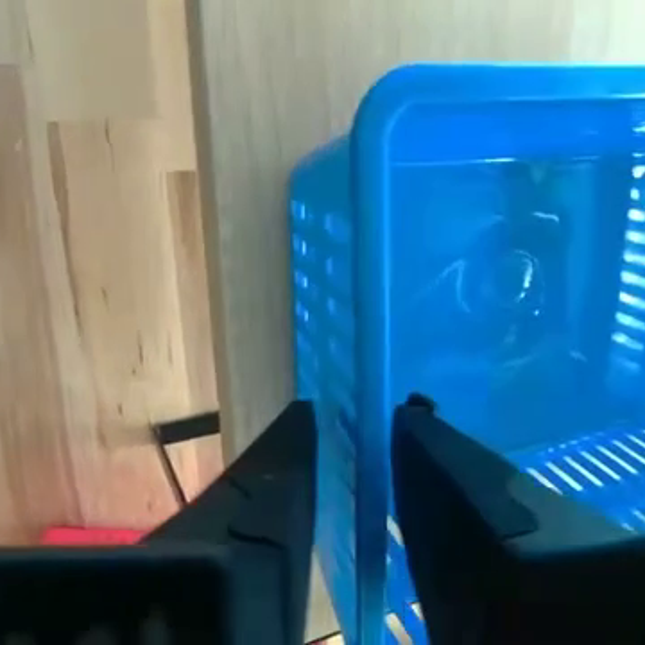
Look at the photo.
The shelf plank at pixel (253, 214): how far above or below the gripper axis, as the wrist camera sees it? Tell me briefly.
About 0.034 meters up.
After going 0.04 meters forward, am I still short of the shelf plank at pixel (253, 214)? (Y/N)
N.
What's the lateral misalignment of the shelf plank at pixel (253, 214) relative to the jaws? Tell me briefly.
0.020 meters to the left, roughly.
